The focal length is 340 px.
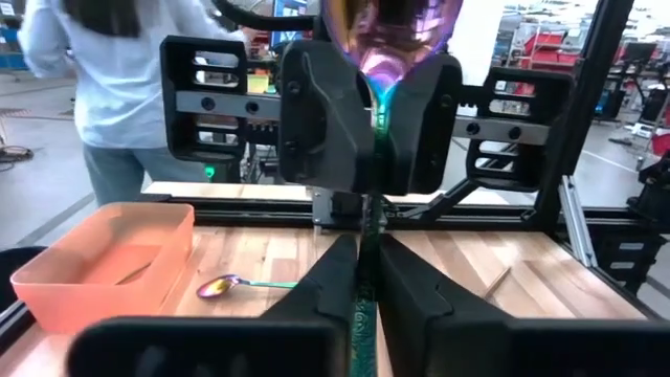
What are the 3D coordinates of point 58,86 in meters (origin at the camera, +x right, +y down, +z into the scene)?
(-4.856, -1.825, 5.828)

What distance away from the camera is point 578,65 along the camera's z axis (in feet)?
1.684

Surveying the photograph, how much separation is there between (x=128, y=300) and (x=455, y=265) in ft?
1.392

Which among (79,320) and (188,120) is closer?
(188,120)

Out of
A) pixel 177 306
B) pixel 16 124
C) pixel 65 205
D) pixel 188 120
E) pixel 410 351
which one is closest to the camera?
pixel 410 351

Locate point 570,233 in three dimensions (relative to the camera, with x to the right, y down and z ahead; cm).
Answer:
(38.9, 7.0, 56.0)

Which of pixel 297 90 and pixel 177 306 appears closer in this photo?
pixel 297 90

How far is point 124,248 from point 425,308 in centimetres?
54.3

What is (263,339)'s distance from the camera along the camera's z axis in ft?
0.112

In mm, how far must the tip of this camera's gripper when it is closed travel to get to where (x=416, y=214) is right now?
507

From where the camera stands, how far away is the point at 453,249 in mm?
545

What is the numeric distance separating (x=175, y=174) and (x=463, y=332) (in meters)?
1.101

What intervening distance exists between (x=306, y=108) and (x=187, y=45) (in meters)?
0.072

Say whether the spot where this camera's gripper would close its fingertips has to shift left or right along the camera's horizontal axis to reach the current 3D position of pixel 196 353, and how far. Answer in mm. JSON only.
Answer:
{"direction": "left", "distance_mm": 25}

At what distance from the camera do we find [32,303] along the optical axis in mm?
334

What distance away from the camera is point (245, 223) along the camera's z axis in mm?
581

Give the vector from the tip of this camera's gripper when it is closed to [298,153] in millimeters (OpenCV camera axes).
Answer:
(-27, -35, 37)

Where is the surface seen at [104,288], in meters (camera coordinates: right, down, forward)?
(-0.231, 0.096, 0.332)

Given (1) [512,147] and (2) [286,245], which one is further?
(2) [286,245]

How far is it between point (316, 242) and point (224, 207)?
0.624ft

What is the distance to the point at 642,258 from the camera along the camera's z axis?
631 millimetres

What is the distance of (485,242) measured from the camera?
571 millimetres

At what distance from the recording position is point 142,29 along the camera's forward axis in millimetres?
833

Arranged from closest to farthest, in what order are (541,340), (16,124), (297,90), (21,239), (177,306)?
(541,340) < (297,90) < (177,306) < (21,239) < (16,124)

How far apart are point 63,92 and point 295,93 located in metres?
7.349

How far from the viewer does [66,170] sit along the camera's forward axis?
122.18 inches

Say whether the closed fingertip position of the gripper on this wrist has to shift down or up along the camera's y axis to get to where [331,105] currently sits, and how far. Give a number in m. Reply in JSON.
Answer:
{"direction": "up", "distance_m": 0.046}
